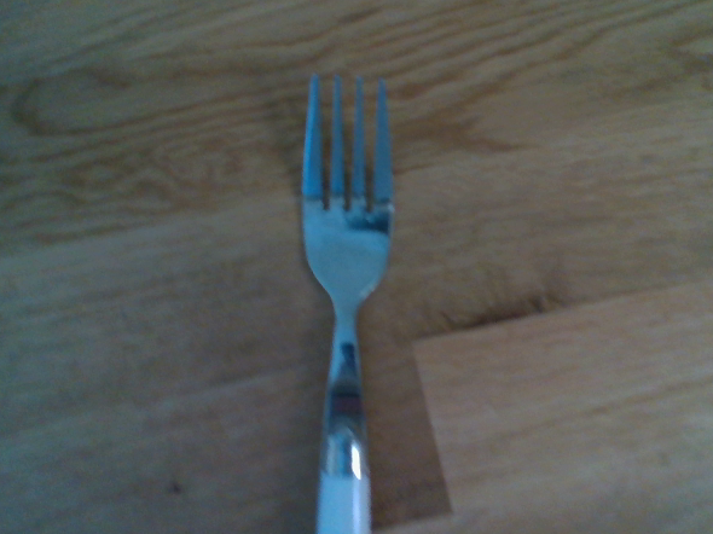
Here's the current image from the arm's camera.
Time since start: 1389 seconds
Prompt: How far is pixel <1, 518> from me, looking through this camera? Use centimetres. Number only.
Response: 22.5

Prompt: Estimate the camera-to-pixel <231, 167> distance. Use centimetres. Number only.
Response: 23.2

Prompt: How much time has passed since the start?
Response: 1389 seconds have passed since the start.

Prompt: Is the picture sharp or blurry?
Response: Somewhat blurry

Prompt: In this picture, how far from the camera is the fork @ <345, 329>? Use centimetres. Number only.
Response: 22.4

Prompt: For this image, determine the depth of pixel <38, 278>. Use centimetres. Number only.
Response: 23.0

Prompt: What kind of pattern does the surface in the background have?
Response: Brown wood grain

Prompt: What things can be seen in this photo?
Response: A metal fork with a white handle is lying on a wooden surface.

